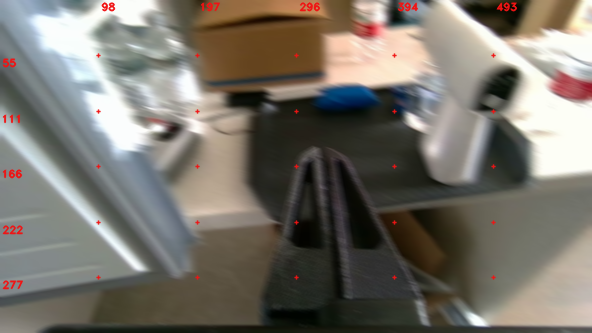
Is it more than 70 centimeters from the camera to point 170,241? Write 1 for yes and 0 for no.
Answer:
0
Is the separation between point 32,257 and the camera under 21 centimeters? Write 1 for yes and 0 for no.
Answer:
0
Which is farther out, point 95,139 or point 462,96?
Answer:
point 462,96
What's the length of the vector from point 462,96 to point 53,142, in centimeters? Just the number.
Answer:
42.7
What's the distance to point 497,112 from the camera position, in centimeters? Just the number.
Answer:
34.4
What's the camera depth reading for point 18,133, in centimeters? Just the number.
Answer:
25.0
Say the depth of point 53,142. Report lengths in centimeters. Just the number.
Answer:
26.2
